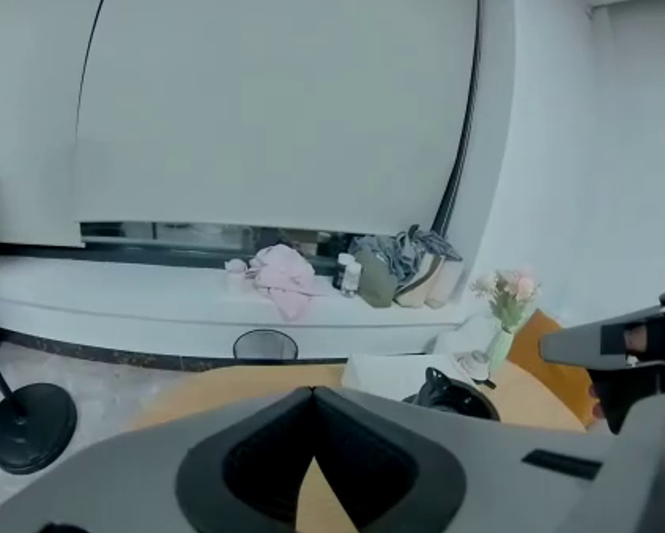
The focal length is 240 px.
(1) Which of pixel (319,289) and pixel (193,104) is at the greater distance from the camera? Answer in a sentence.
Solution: Pixel (319,289) is further.
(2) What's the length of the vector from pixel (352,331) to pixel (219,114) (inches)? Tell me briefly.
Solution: About 36.3 in, straight-line.
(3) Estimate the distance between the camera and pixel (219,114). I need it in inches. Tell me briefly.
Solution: Somewhere near 26.4 in.
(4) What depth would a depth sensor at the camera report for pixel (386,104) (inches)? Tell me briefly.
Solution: Approximately 32.6 in.
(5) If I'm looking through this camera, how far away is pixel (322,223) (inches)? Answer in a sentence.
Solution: I'd estimate 36.9 in.
